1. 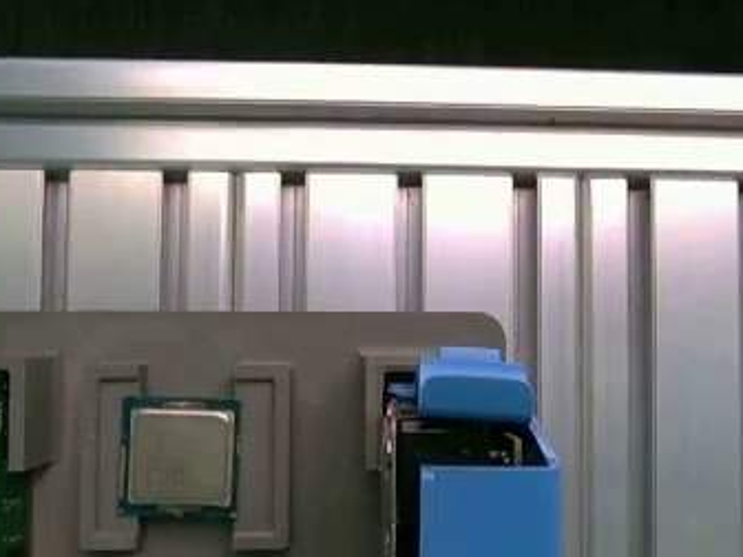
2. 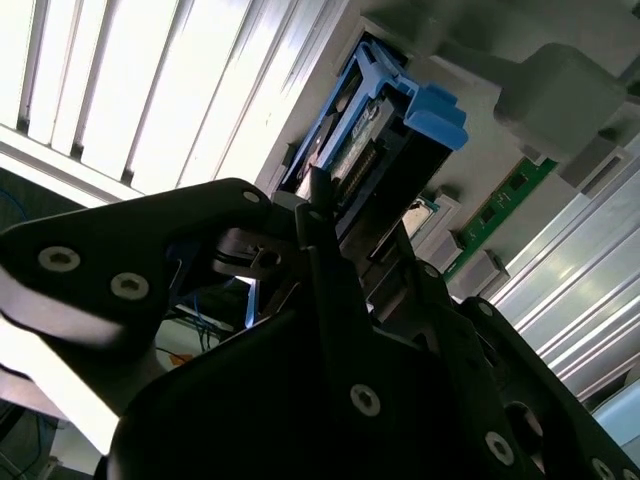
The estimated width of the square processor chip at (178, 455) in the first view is 1.4 in.
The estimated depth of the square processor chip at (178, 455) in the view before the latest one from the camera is 10.7 in.
